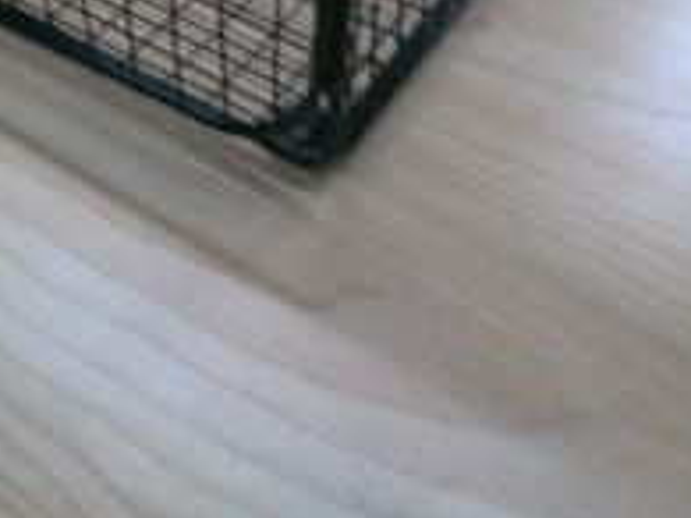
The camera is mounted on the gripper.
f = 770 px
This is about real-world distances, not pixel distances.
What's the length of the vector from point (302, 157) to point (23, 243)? 6.7 centimeters
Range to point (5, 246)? 17.0 centimeters
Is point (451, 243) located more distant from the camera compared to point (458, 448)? yes
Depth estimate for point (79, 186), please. 18.0 centimeters
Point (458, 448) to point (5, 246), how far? 10.8 centimeters
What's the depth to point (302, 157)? 18.2 centimeters
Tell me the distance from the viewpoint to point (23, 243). 17.0 centimeters
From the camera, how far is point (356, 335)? 16.5 centimeters
